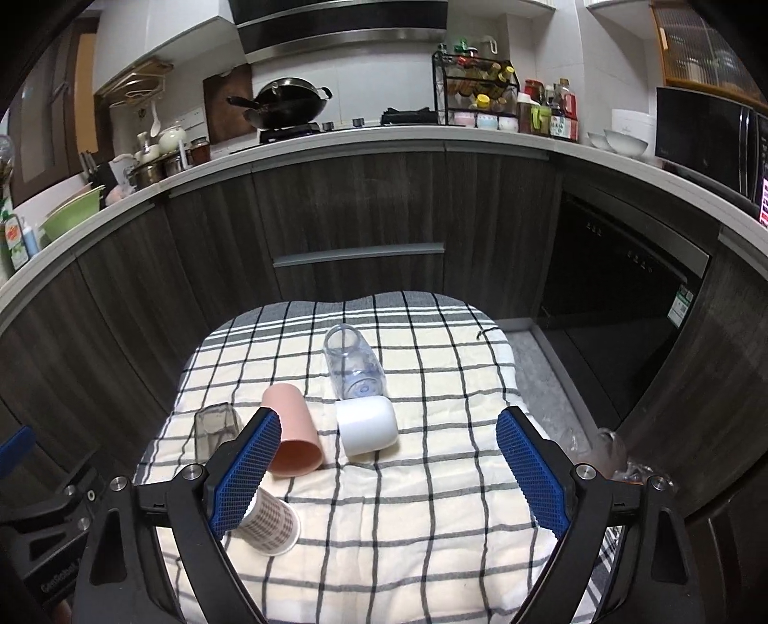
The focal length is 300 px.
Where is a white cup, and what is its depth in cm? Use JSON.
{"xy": [366, 427], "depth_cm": 31.1}
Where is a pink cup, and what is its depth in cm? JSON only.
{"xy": [291, 434], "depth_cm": 29.1}
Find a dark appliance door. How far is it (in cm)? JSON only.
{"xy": [619, 287], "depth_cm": 59.5}
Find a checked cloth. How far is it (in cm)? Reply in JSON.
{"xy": [432, 480], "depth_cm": 30.7}
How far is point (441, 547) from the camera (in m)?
0.240
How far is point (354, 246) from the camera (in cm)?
94.8
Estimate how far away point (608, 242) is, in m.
0.607
